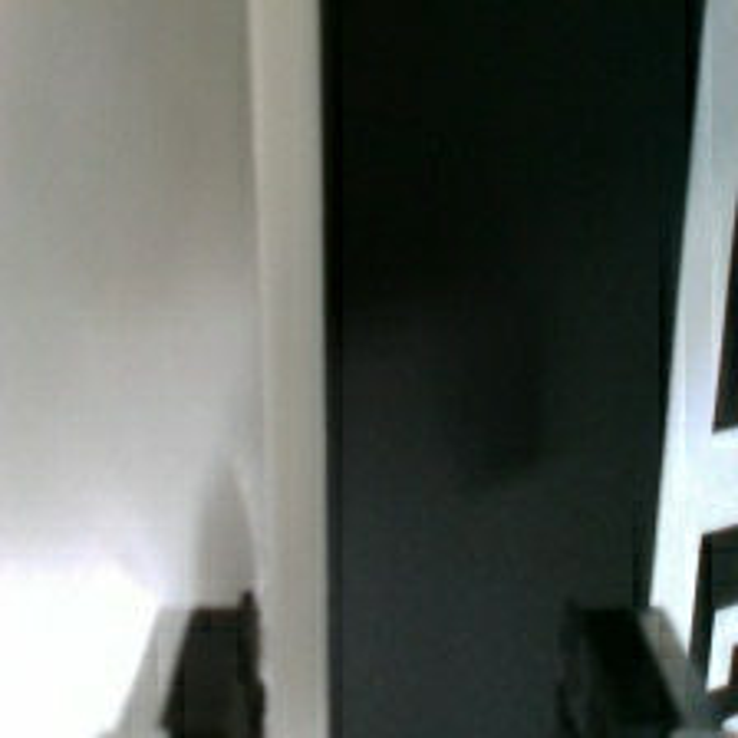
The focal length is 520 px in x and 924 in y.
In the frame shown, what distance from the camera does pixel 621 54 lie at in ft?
0.295

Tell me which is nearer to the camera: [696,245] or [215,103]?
[215,103]

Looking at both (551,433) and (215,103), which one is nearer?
(215,103)

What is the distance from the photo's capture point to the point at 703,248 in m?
0.101

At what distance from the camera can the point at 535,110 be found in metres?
0.088

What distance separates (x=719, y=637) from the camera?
4.69 inches

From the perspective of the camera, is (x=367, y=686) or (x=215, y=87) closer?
(x=215, y=87)

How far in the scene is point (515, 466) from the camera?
10.0 cm

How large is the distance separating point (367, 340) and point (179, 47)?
0.038 metres

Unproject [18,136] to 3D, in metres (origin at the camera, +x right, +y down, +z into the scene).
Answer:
(-0.049, -0.017, 0.071)

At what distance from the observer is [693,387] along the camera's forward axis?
0.106m

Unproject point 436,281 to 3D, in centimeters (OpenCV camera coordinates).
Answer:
(1.1, -0.8, 9.0)

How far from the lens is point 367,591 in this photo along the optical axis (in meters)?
0.097

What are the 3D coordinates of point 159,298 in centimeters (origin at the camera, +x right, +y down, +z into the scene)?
(-3.2, -0.6, 7.9)

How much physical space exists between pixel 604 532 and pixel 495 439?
2.8 centimetres

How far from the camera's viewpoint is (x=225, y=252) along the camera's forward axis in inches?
3.13

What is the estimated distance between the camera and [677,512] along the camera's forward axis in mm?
110

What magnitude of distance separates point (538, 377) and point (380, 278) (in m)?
0.033

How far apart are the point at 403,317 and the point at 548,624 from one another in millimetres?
50

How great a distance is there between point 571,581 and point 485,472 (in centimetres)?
2.5

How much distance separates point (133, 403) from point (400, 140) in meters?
0.048
